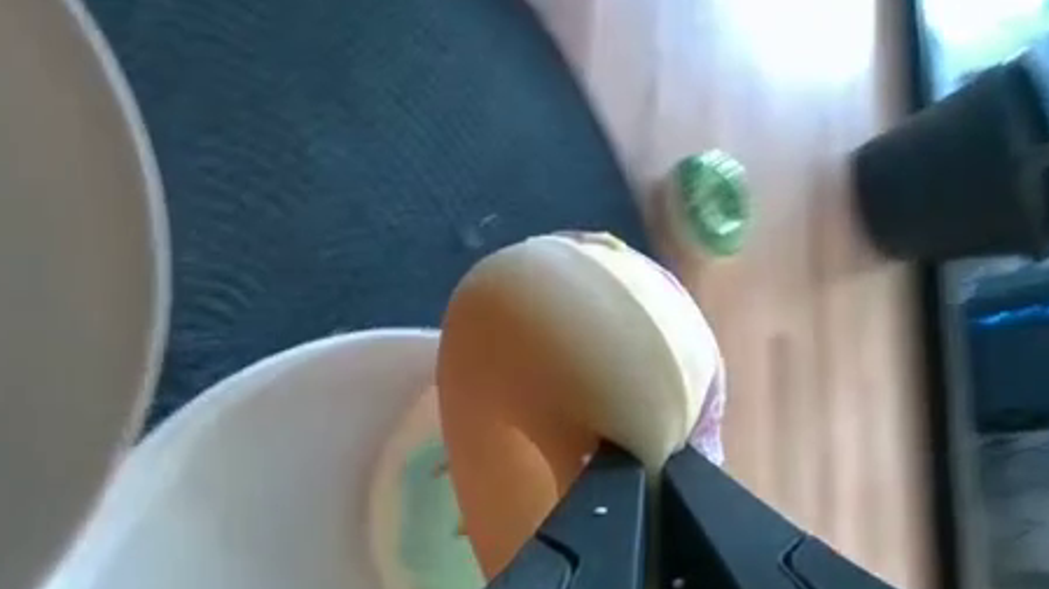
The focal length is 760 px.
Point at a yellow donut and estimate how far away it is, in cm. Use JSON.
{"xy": [578, 363], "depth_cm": 10.5}
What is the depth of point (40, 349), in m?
0.151
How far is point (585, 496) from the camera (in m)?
0.085
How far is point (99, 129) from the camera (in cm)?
16.4
